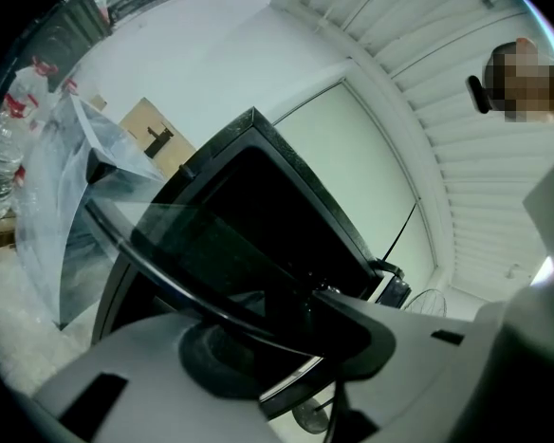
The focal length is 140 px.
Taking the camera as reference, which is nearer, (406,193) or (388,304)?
(388,304)

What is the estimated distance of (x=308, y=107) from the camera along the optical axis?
100.9 centimetres

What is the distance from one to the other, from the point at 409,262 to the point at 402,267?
173 millimetres

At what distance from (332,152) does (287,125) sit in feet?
1.40

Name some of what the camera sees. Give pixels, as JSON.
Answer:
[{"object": "glass shelf", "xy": [200, 237]}]

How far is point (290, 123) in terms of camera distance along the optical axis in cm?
99.1

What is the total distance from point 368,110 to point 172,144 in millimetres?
1764

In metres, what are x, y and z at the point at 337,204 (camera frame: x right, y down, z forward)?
(0.086, -0.025, 0.194)

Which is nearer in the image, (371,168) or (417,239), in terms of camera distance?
(371,168)

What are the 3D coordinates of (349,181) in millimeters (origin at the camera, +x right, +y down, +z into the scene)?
(632, -353, 1143)

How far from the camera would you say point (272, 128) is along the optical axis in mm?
157

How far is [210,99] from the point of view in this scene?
0.68m

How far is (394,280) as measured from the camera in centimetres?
20.8

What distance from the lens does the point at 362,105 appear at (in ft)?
3.66

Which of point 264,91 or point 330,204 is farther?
point 264,91

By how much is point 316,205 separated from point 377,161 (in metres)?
1.52

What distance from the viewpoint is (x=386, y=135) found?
3.910ft

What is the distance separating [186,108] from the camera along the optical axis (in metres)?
0.65
